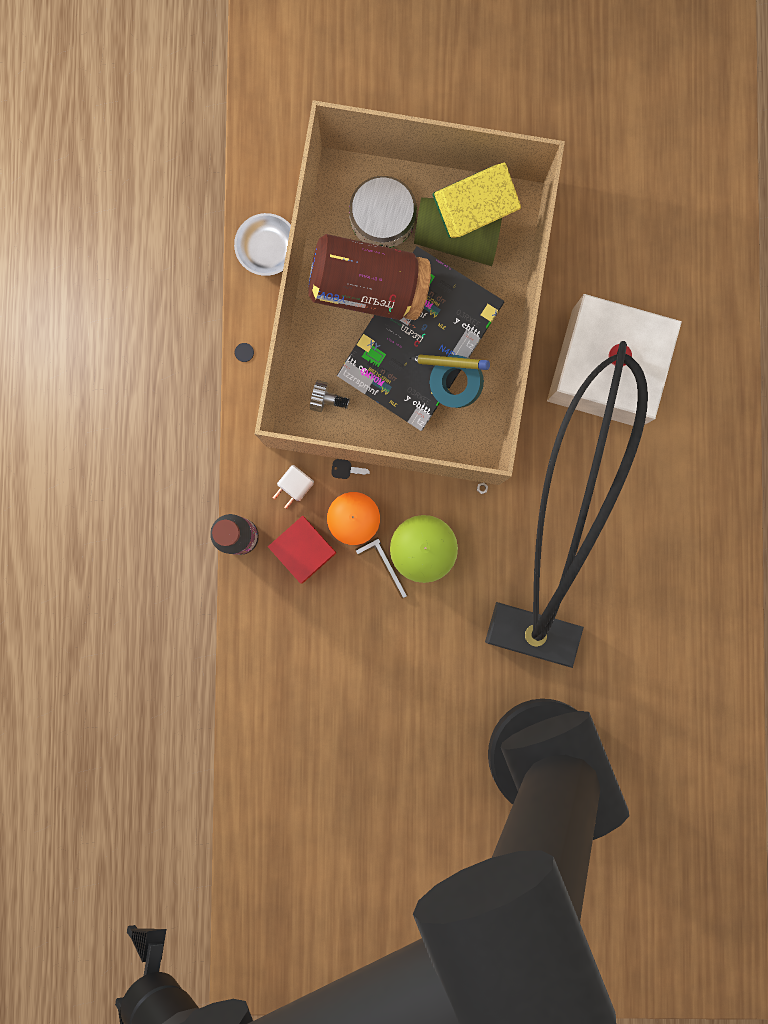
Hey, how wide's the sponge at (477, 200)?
Roughly 6 centimetres.
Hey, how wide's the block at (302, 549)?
Roughly 6 centimetres.
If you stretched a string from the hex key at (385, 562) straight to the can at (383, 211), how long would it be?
Roughly 44 centimetres.
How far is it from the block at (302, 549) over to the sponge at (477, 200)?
Roughly 46 centimetres.
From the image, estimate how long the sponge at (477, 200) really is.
Roughly 9 centimetres.
